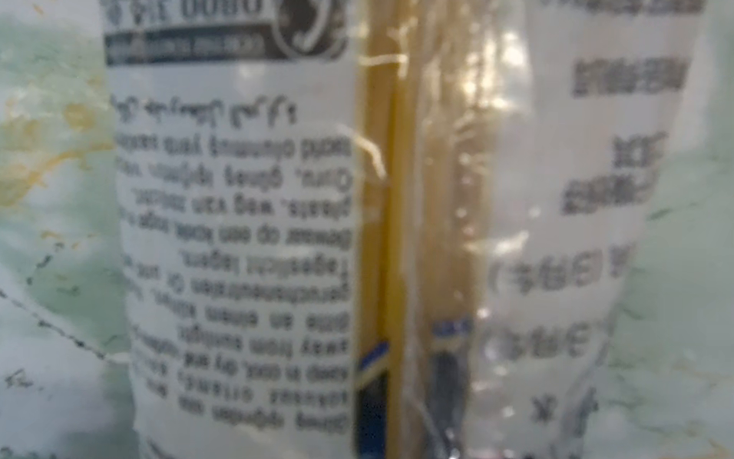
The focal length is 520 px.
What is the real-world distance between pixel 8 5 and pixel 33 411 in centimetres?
7.0

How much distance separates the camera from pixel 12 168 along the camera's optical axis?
8.1 centimetres

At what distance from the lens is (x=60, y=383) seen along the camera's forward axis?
0.299ft

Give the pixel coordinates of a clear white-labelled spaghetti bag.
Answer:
(236,181)

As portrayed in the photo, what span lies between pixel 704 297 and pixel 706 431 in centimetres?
2.5

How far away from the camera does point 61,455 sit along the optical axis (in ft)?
0.31

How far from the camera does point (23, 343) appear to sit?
88 mm

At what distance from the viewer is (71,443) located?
0.310 feet

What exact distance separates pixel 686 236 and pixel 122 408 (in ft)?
0.34

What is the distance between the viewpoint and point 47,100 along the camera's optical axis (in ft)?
0.26

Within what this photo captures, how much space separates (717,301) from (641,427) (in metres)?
0.03

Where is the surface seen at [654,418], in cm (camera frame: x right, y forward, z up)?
(5.1, 10.7, -3.2)

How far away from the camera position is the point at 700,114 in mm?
94

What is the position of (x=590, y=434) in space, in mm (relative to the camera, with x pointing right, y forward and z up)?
(40, 107, -35)

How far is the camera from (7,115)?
7.8 cm
